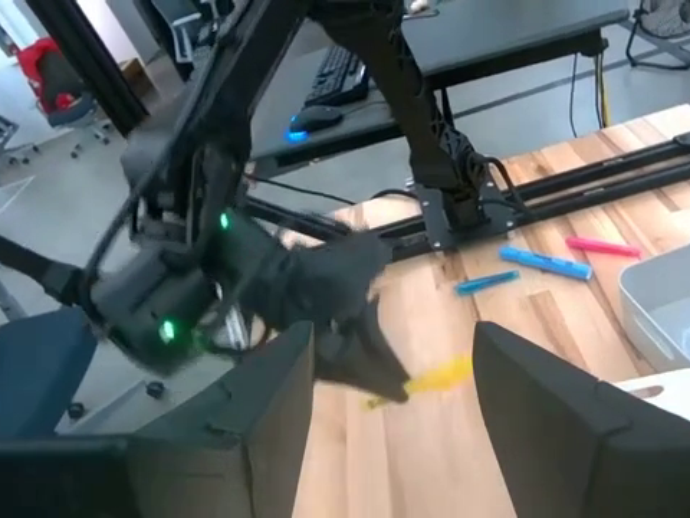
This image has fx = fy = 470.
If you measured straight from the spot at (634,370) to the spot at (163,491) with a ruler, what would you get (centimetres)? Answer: They're about 55.1 centimetres apart.
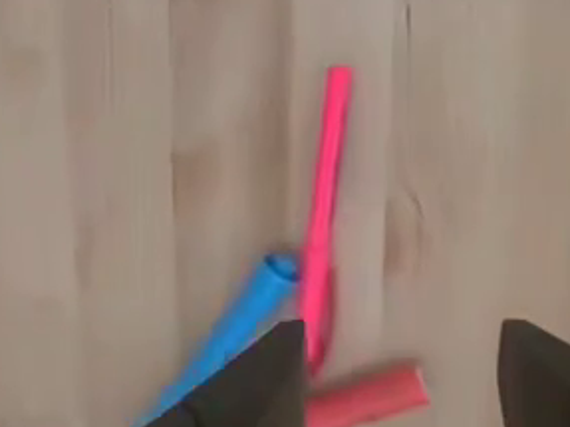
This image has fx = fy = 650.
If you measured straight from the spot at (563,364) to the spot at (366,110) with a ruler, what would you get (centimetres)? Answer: They're about 19.4 centimetres apart.
